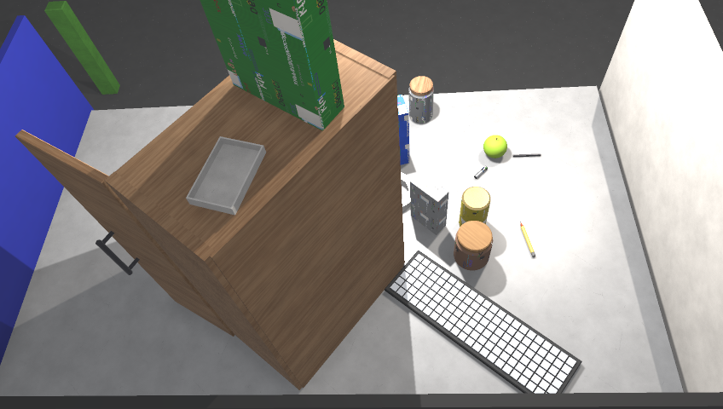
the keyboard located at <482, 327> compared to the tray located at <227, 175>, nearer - the tray
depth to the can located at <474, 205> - 4.2 ft
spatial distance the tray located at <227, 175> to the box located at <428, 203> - 2.1 ft
